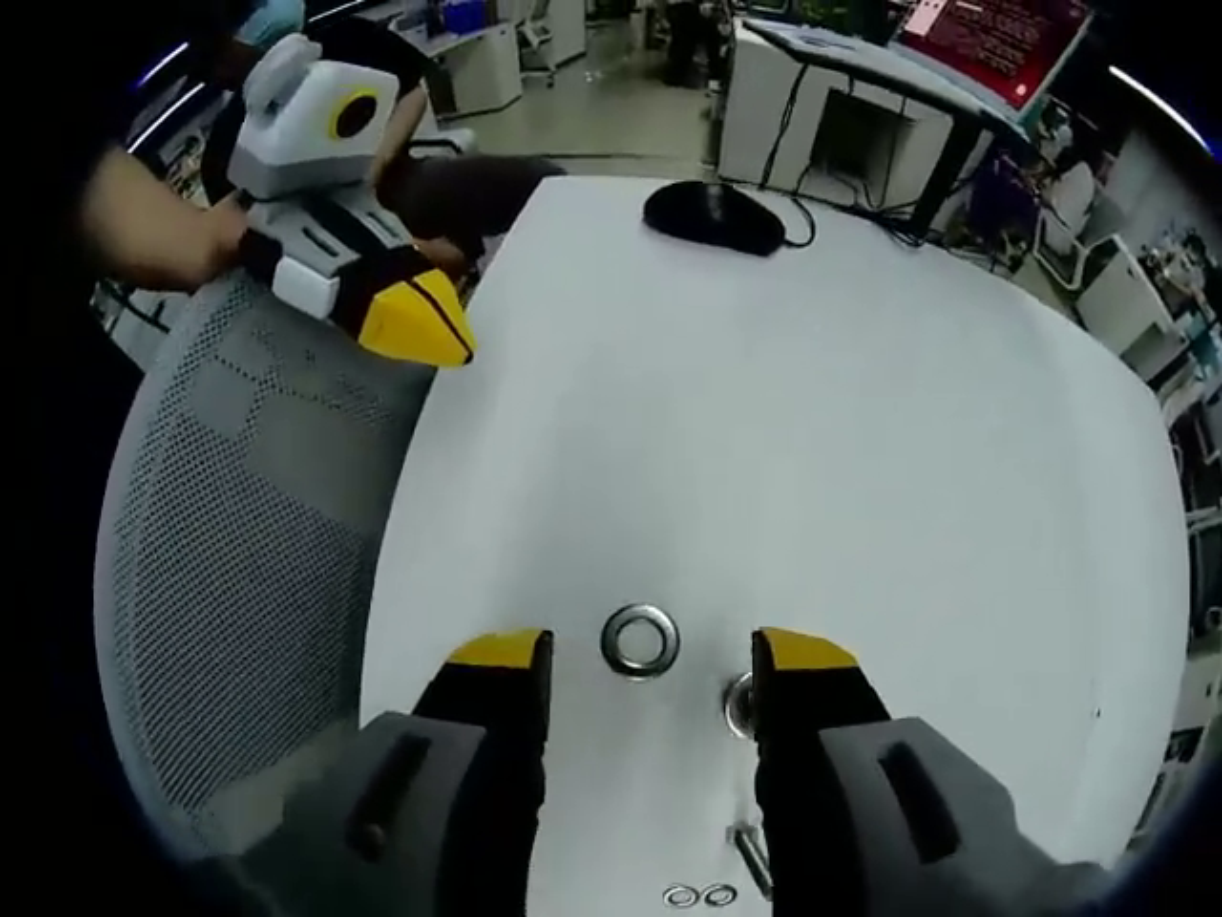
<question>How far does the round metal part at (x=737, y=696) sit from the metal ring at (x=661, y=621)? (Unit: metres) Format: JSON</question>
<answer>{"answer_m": 0.050}</answer>
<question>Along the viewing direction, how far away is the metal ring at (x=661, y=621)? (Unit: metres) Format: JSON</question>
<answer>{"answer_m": 0.174}</answer>
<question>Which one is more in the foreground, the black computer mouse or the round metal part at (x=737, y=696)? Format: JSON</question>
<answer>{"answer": "round metal part"}</answer>
